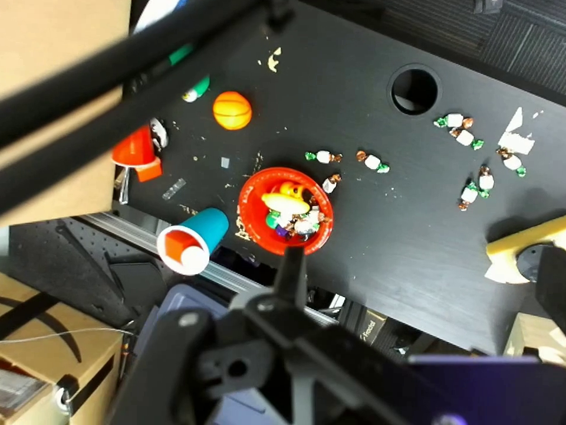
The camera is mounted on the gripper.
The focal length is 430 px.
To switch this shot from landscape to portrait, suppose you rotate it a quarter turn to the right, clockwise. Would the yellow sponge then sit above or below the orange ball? below
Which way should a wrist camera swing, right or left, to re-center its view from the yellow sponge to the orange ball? left
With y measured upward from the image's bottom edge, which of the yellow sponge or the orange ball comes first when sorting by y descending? the orange ball
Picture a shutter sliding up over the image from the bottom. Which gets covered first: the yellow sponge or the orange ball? the yellow sponge
